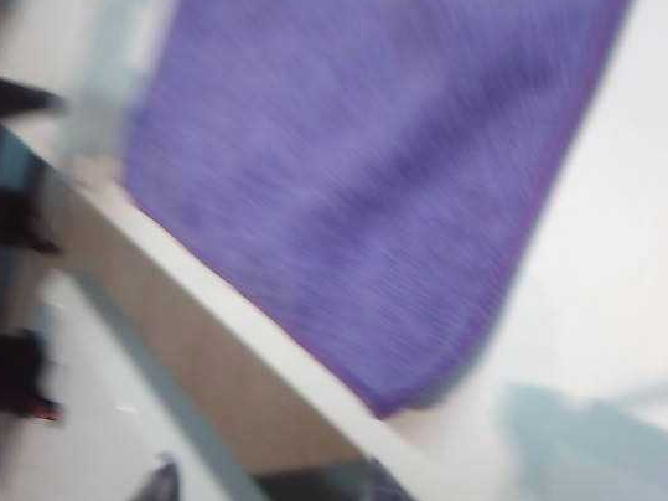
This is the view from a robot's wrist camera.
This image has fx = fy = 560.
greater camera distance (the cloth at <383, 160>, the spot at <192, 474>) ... the spot at <192, 474>
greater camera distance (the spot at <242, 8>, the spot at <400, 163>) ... the spot at <242, 8>
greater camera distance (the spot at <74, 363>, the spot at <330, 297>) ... the spot at <74, 363>
